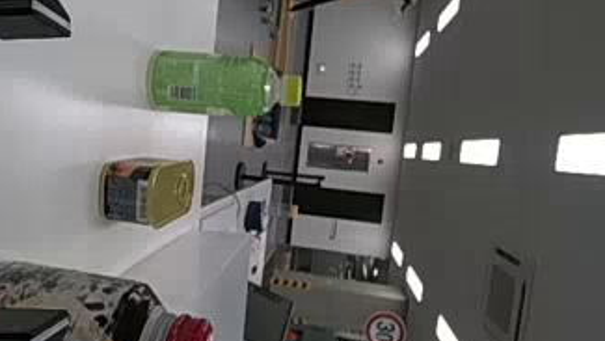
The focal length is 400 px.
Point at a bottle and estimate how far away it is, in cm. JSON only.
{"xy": [207, 84], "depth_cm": 38.8}
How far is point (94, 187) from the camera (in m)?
0.331
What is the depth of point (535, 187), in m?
3.472
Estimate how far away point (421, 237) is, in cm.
706.5
